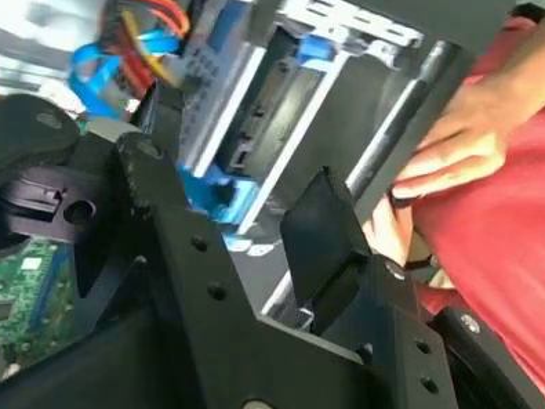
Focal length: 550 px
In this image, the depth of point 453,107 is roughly 55.3 cm.
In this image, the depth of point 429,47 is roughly 25.4 cm.
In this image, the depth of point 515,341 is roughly 78.4 cm.
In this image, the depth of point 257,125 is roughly 25.1 cm.
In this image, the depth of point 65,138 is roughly 9.7 cm.
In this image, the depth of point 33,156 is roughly 8.9 cm.
